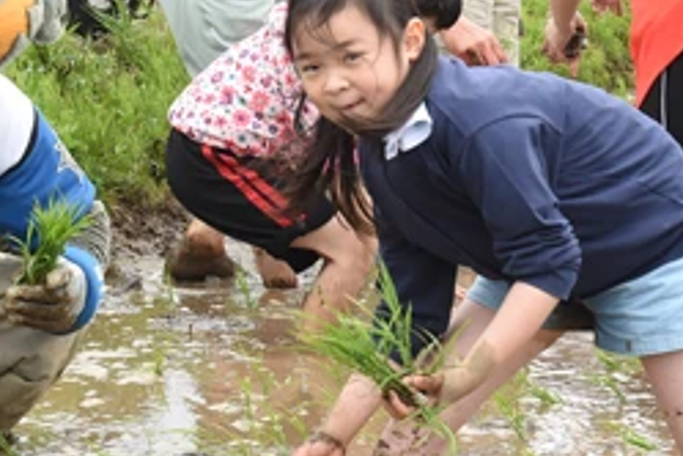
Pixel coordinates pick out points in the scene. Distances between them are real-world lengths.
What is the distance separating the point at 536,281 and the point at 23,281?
4.08 ft

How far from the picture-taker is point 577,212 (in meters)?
3.99

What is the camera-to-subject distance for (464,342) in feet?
13.9

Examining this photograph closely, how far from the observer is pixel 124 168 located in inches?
285

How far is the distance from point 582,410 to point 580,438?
0.86 feet

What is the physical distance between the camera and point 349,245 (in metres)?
5.84

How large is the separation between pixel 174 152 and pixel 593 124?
6.72 feet

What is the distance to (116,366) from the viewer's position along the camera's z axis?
5726 millimetres

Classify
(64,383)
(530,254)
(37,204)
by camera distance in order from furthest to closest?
(64,383) > (37,204) > (530,254)

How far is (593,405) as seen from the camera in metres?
5.40

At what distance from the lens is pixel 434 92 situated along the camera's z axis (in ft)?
12.6

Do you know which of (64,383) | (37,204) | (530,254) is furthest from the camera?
(64,383)

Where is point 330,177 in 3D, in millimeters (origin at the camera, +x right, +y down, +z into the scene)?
(-22, -104, 4306)

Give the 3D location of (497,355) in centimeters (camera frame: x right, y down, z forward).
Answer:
(28, 23, 383)

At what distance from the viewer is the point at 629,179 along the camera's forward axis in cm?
401

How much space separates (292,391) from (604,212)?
1703 millimetres

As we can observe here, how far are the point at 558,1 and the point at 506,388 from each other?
40.4 inches

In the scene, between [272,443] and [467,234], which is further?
[272,443]

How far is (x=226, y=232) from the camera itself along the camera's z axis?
5.91m

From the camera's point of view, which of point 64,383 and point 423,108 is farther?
point 64,383

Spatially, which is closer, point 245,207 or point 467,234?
point 467,234

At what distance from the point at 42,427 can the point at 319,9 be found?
179 centimetres

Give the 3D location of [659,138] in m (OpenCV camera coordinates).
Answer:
(0.61, -0.17, 4.10)
